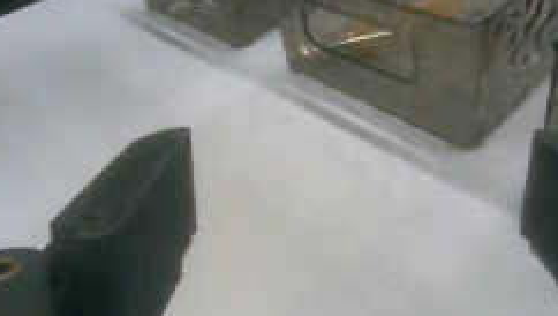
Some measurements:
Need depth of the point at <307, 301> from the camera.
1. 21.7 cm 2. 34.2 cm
1
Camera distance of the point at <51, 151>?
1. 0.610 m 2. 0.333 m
2
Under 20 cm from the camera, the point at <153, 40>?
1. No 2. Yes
1
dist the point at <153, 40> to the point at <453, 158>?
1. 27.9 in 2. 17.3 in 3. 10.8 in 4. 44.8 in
3
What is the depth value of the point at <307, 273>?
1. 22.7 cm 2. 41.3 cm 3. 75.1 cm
1
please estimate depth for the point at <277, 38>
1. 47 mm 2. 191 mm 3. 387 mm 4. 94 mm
3
